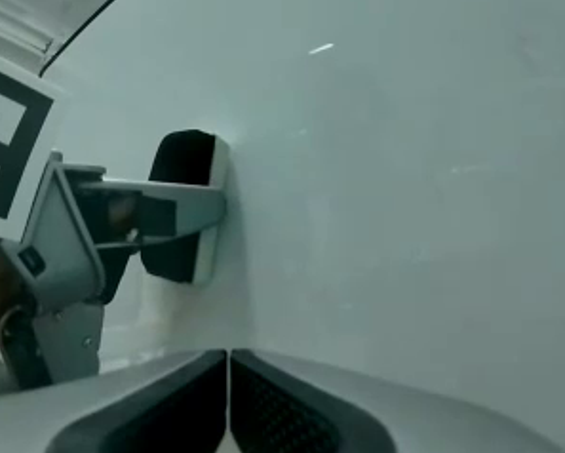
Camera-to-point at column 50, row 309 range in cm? 8.6 cm.
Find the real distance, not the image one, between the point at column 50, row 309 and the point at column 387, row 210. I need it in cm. 17.2 cm.
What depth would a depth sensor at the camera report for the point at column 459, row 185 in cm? 15.0 cm.
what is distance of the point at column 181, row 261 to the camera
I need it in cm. 18.9 cm.
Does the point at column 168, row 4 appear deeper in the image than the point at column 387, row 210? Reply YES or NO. YES.
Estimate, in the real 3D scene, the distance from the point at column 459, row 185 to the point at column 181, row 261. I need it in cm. 17.7 cm.
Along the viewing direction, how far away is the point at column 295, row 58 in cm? 20.4 cm.
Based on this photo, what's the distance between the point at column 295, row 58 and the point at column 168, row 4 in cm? 24.3 cm.
